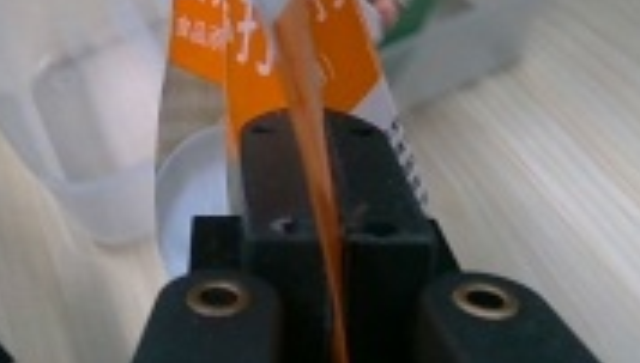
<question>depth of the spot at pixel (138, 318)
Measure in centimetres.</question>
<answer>That's 29.3 centimetres.</answer>
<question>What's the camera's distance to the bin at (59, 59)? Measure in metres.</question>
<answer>The depth is 0.378 metres.</answer>
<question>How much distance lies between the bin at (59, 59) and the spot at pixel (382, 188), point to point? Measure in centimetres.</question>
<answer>Straight line: 32.9 centimetres.</answer>
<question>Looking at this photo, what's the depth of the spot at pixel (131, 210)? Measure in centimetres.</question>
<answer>About 28.8 centimetres.</answer>
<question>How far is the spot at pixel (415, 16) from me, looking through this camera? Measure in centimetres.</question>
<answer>29.2 centimetres from the camera.</answer>
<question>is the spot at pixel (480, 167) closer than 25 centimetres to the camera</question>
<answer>nope</answer>
